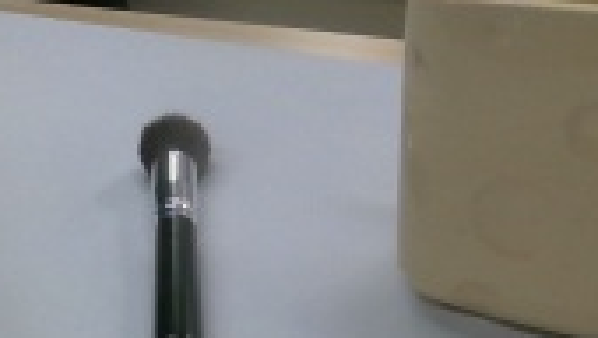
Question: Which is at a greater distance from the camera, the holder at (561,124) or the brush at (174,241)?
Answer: brush

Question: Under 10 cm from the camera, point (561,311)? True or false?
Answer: False

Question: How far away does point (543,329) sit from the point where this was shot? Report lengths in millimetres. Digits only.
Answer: 250

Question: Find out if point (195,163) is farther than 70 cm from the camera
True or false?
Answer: False

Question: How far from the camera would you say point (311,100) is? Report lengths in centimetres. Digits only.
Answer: 44

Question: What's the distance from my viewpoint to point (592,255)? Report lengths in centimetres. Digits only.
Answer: 23

